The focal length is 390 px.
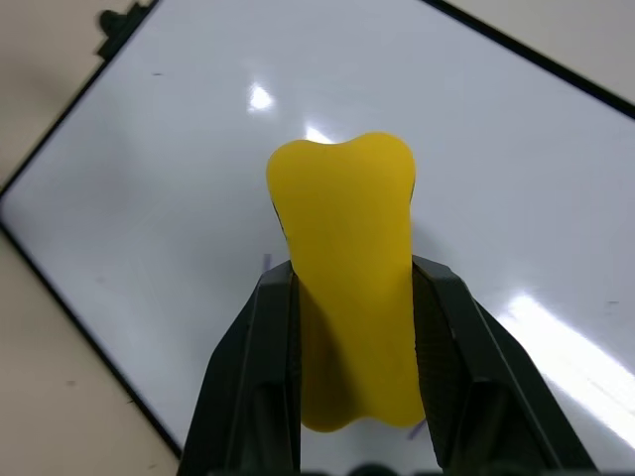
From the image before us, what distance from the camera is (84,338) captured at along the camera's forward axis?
175 millimetres

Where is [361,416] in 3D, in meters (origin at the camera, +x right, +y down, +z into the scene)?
(0.012, 0.042, 0.091)

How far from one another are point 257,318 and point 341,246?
0.028 m

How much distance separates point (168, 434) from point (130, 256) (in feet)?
0.254

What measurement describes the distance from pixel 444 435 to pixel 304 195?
0.188 ft

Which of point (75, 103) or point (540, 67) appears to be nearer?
point (540, 67)

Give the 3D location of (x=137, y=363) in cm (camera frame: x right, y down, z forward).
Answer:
(-7.5, 5.4, 16.6)

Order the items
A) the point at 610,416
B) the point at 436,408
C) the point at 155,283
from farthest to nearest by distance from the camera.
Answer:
1. the point at 155,283
2. the point at 610,416
3. the point at 436,408

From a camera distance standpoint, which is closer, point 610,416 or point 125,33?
point 610,416

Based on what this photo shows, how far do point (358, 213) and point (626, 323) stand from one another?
10.7cm

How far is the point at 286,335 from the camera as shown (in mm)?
68

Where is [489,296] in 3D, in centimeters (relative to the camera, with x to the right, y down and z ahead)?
(6.3, 2.1, 13.9)

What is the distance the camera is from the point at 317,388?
0.091 meters

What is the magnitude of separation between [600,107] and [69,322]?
235 millimetres

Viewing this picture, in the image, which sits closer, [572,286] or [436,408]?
[436,408]

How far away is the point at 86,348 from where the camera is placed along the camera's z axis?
0.572 ft

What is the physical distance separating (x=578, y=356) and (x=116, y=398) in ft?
0.587

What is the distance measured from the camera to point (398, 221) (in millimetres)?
92

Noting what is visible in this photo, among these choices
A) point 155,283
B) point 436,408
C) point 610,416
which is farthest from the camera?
point 155,283

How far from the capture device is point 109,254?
178 mm

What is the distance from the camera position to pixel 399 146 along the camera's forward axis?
0.313ft

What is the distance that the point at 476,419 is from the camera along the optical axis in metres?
0.065

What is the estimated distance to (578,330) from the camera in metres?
0.132
